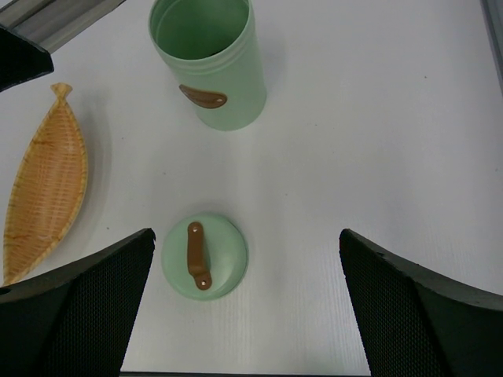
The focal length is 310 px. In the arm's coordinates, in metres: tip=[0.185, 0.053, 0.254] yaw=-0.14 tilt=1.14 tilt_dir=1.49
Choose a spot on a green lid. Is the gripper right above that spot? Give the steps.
Green lid: pixel (225, 253)
Spot straight below the gripper: (272, 259)
Gap right in the picture ≈ -0.054 m
Gap up in the picture ≈ 0.005 m
Picture right, in the arm's axes = (cos(yaw), sin(yaw)) = (cos(-0.14), sin(-0.14)) = (0.990, -0.140)
Picture up, in the arm's axes = (-sin(yaw), cos(yaw)) = (0.140, 0.990)
Move = gap right * picture right + gap up * picture up = -0.054 * (0.990, -0.140) + 0.005 * (0.140, 0.990) = (-0.053, 0.013) m
Goal = tip + move = (0.185, 0.053) + (-0.053, 0.013) = (0.132, 0.066) m
Distance to move = sqrt((-0.053)^2 + 0.013^2) = 0.055 m
Lined up (within 0.02 m)? 0.055 >= 0.02, so no
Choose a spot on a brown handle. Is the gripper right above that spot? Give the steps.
Brown handle: pixel (196, 262)
Spot straight below the gripper: (272, 259)
Gap right in the picture ≈ -0.084 m
Gap up in the picture ≈ -0.006 m
Picture right, in the arm's axes = (cos(yaw), sin(yaw)) = (cos(-0.14), sin(-0.14)) = (0.990, -0.140)
Picture up, in the arm's axes = (-sin(yaw), cos(yaw)) = (0.140, 0.990)
Move = gap right * picture right + gap up * picture up = -0.084 * (0.990, -0.140) + (-0.006) * (0.140, 0.990) = (-0.084, 0.006) m
Goal = tip + move = (0.185, 0.053) + (-0.084, 0.006) = (0.101, 0.059) m
Distance to move = sqrt((-0.084)^2 + 0.006^2) = 0.084 m
Lined up (within 0.02 m)? 0.084 >= 0.02, so no
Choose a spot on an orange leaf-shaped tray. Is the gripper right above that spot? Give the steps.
Orange leaf-shaped tray: pixel (51, 178)
Spot straight below the gripper: (272, 259)
Gap right in the picture ≈ -0.317 m
Gap up in the picture ≈ 0.113 m
Picture right, in the arm's axes = (cos(yaw), sin(yaw)) = (cos(-0.14), sin(-0.14)) = (0.990, -0.140)
Picture up, in the arm's axes = (-sin(yaw), cos(yaw)) = (0.140, 0.990)
Move = gap right * picture right + gap up * picture up = -0.317 * (0.990, -0.140) + 0.113 * (0.140, 0.990) = (-0.298, 0.156) m
Goal = tip + move = (0.185, 0.053) + (-0.298, 0.156) = (-0.113, 0.209) m
Distance to move = sqrt((-0.298)^2 + 0.156^2) = 0.336 m
Lined up (within 0.02 m)? 0.336 >= 0.02, so no
